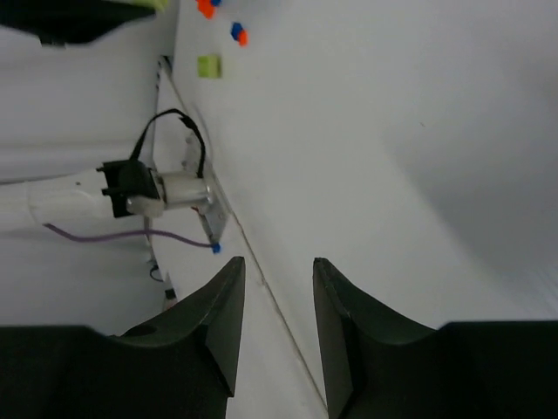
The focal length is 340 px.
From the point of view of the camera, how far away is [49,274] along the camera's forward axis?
45.29 inches

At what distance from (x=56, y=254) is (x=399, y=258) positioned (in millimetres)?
1186

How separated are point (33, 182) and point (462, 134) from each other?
0.535 metres

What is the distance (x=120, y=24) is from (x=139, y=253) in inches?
43.77

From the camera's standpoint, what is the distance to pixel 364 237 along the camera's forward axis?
310 mm

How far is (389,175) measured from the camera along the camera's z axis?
0.902 ft

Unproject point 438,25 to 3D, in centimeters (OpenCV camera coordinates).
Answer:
(10.0, -12.3, 22.1)

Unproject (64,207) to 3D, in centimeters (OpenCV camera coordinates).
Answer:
(-31.2, -0.9, 48.0)

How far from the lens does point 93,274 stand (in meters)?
1.241

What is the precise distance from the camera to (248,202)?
0.498 meters

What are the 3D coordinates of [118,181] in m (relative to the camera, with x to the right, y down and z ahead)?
(-0.252, -0.049, 0.514)

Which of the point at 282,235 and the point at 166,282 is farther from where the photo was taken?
the point at 166,282

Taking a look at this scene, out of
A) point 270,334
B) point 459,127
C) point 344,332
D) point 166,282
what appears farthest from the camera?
point 166,282

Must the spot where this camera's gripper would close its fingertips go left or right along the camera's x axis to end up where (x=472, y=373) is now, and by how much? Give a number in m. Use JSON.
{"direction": "right", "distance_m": 0.021}

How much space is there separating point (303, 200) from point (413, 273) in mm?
150

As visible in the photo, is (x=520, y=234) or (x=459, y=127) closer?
(x=520, y=234)

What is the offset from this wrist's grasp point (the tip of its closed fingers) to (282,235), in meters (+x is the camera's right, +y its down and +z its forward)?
(-0.001, 0.005, 0.282)

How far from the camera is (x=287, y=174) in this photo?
0.399 m

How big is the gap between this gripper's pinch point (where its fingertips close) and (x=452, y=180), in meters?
0.149

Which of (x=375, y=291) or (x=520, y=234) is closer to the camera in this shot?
(x=520, y=234)

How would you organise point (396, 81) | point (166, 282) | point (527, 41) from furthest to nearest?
point (166, 282) > point (396, 81) > point (527, 41)

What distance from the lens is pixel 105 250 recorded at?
1.196 meters

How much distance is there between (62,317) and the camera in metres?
1.313

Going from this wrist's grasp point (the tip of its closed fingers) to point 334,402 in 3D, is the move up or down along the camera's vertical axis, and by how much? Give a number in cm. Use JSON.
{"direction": "down", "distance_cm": 3.2}

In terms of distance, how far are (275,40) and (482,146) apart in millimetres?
261

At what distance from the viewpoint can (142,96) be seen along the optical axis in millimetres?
819

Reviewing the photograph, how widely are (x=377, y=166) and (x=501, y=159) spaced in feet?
0.318
